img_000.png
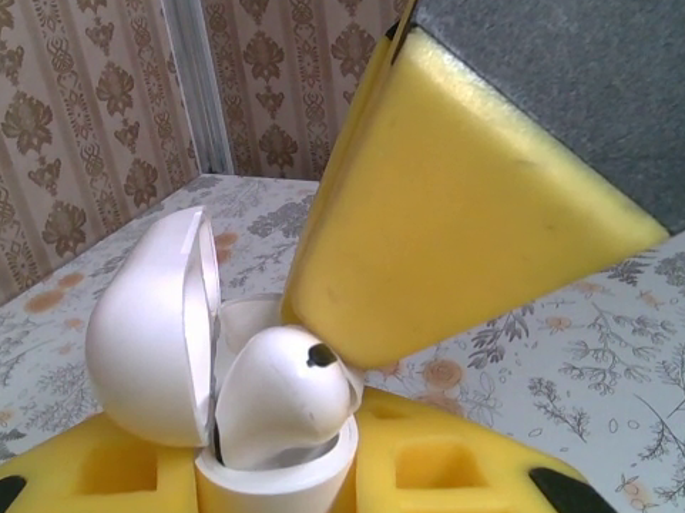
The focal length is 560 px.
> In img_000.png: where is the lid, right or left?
left
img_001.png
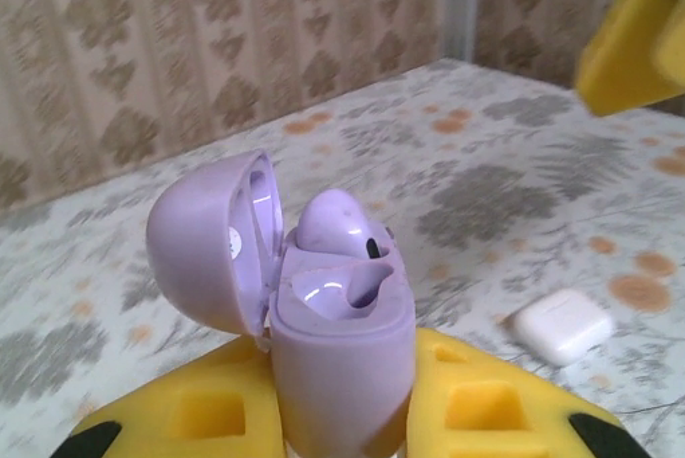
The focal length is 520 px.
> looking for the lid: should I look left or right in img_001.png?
left
